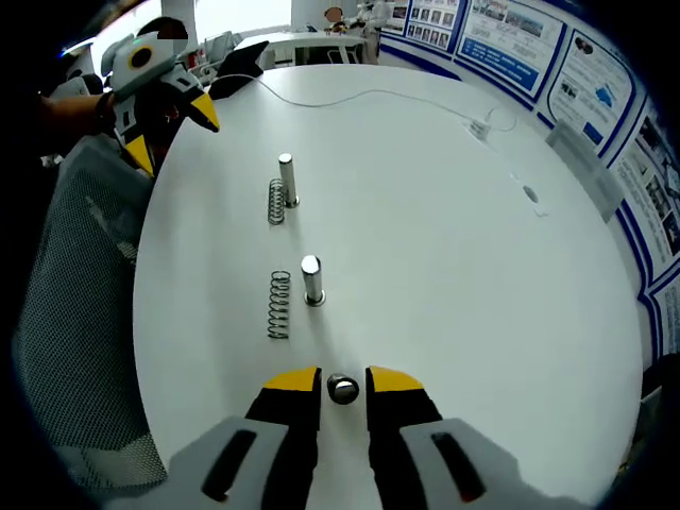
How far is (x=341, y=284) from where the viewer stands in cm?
18.4

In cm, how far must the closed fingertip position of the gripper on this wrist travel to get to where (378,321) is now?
5.4

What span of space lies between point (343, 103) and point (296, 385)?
44.1cm

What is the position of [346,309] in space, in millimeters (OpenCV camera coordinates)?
(2, 38, 175)

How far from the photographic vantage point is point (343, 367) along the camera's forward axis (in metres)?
0.15

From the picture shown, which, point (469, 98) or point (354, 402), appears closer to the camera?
point (354, 402)

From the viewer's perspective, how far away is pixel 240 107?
337mm

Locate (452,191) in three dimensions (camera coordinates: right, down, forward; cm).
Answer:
(13.8, -8.9, 25.2)

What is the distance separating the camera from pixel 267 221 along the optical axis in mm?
208

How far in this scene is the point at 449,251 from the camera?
0.687 ft

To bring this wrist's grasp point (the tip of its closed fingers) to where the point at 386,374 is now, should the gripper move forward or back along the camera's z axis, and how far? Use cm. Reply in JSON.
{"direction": "back", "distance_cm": 3.3}

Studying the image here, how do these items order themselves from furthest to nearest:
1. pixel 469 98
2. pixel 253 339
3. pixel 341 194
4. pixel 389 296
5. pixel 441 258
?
pixel 469 98 > pixel 341 194 > pixel 441 258 > pixel 389 296 > pixel 253 339

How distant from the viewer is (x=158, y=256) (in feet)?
0.59

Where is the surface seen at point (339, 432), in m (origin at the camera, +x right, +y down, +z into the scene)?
(-0.003, 0.126, 0.129)

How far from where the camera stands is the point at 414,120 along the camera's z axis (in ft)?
1.12

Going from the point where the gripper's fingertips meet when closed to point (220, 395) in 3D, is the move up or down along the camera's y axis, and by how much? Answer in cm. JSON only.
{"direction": "down", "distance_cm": 4.3}

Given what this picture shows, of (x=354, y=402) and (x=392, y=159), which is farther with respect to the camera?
(x=392, y=159)

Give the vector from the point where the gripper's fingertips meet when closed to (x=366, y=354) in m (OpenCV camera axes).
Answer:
(0.013, 0.009, 0.034)

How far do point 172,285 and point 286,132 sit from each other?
0.26 metres

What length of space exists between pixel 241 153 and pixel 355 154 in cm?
15.6

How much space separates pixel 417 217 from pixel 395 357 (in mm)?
143

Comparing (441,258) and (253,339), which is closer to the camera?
(253,339)

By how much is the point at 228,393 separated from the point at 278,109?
0.42 m

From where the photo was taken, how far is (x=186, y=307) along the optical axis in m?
0.16

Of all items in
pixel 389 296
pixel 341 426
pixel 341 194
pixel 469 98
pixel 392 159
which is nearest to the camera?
pixel 341 426

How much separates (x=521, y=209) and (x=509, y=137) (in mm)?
330

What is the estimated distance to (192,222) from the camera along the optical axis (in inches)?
7.96
